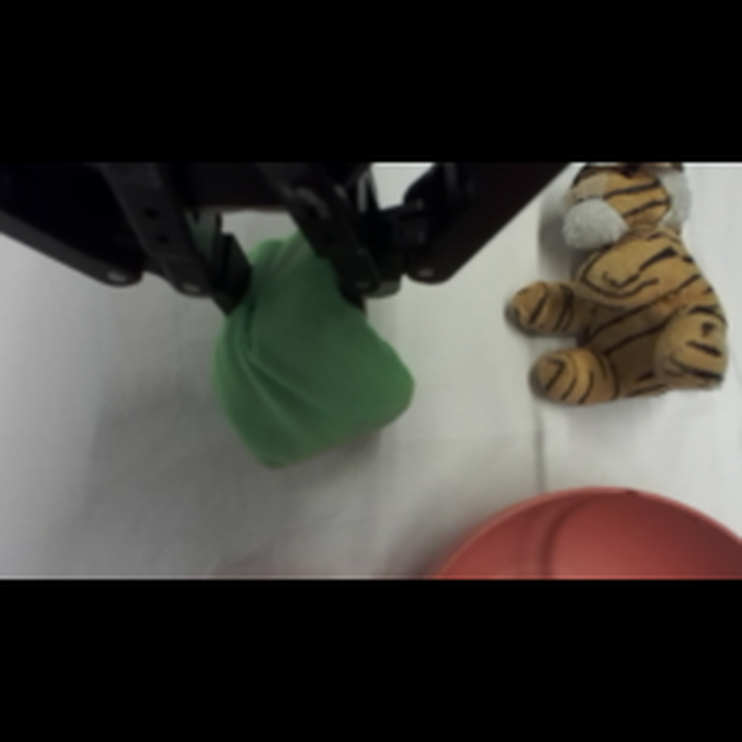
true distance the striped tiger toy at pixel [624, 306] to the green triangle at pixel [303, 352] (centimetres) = 15
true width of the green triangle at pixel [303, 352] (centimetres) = 6
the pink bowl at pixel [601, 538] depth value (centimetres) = 19
